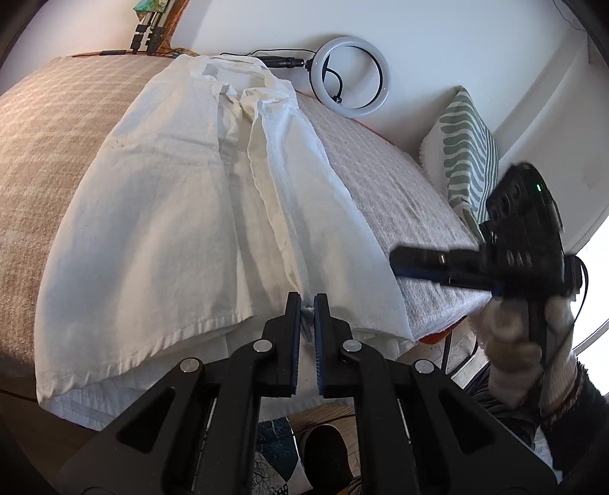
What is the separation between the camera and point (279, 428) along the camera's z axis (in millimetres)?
273

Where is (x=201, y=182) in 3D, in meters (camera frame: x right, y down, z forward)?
(-0.070, -0.042, 0.146)

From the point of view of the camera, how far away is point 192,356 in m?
0.091

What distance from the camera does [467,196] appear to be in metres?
0.679

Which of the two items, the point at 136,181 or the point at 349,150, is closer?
the point at 136,181

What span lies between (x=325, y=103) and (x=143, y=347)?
2.123 ft

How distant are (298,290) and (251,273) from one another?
0.029 m

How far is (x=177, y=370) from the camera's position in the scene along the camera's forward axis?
6.1 centimetres

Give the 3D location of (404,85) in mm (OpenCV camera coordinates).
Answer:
(335, -538, 623)

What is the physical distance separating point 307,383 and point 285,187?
143 millimetres

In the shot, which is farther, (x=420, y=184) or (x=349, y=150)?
(x=420, y=184)

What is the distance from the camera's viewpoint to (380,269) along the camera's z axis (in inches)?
6.53

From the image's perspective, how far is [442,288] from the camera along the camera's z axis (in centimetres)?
26.0

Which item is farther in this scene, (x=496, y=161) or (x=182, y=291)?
(x=496, y=161)

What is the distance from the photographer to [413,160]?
78.0cm

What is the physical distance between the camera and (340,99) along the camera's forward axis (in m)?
0.596
